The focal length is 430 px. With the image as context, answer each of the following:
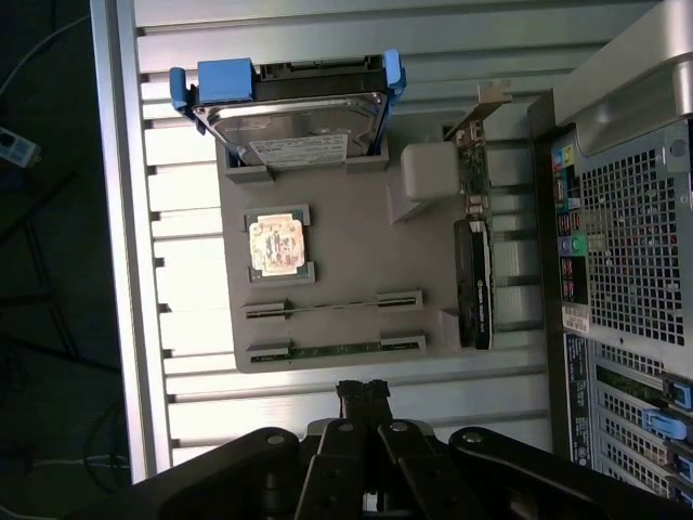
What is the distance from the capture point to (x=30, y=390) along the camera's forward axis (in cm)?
118.7

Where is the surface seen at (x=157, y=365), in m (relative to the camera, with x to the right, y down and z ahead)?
(-0.163, 0.087, 0.368)

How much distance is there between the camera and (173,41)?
363 mm

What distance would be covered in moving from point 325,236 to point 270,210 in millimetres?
50

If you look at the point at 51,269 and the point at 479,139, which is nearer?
the point at 479,139

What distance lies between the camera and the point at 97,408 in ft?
3.896

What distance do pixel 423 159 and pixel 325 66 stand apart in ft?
0.224

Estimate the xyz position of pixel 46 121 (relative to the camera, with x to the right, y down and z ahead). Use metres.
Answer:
(-0.839, -0.402, 1.181)

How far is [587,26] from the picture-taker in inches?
14.41

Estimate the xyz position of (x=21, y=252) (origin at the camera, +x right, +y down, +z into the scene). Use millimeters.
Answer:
(-905, -34, 1177)

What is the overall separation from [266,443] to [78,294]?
1296 mm

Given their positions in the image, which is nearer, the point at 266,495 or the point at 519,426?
the point at 266,495

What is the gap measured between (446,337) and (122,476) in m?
1.245

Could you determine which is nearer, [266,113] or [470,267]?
[266,113]

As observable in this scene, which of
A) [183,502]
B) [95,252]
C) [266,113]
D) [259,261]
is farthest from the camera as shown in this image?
[95,252]

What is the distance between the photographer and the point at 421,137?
36.0 centimetres

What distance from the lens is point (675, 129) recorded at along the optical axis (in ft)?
0.714

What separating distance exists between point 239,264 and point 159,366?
0.375 feet

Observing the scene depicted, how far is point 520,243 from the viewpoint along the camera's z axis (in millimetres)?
370

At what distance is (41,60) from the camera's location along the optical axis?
1.186 m

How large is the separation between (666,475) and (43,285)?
54.57 inches

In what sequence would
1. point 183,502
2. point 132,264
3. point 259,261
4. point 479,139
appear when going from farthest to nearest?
point 132,264 > point 259,261 > point 479,139 > point 183,502

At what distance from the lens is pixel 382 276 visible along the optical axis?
14.12 inches
